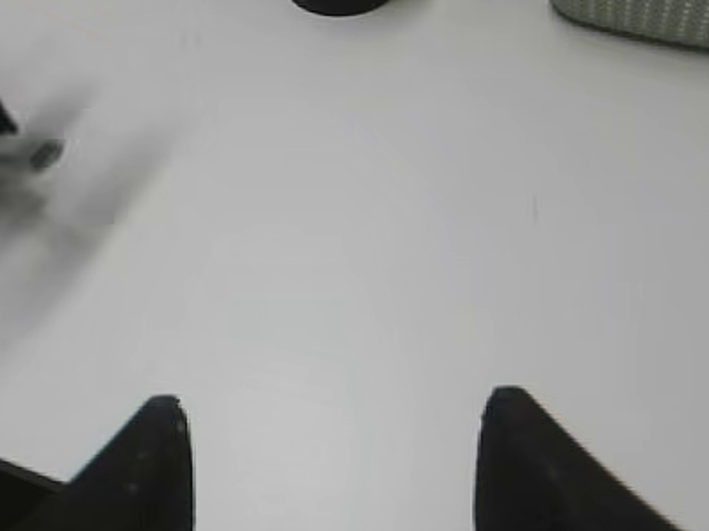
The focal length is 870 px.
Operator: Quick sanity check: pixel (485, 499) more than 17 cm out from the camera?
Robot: Nope.
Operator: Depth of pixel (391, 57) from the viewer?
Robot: 50.1 cm.
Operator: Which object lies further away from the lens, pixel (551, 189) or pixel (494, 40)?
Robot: My answer is pixel (494, 40).
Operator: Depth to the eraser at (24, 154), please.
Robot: It's about 47.7 cm away.
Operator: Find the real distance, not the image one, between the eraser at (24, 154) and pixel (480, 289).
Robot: They're about 26.0 cm apart.
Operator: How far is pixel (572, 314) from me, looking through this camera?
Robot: It's 38.8 cm away.
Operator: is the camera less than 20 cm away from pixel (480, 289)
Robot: Nope.
